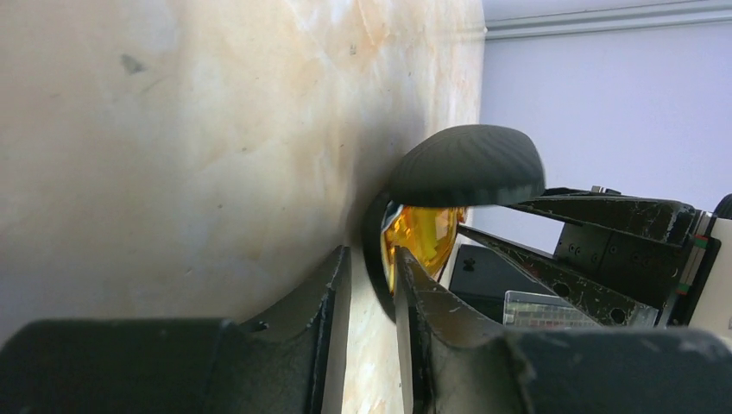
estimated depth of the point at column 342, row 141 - 14.8 centimeters
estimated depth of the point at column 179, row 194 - 7.8 centimeters
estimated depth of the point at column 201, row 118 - 8.2 centimeters
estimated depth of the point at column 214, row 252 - 8.9 centimeters
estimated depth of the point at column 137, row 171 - 6.9 centimeters
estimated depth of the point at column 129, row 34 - 6.5 centimeters
